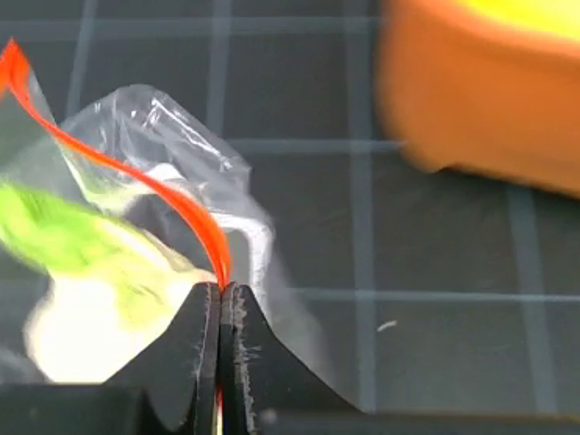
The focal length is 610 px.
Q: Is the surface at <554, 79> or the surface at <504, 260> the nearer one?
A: It's the surface at <554, 79>.
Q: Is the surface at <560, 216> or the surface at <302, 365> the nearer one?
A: It's the surface at <302, 365>.
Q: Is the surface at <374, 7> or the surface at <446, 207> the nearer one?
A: It's the surface at <446, 207>.
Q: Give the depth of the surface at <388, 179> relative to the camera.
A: 430mm or so.
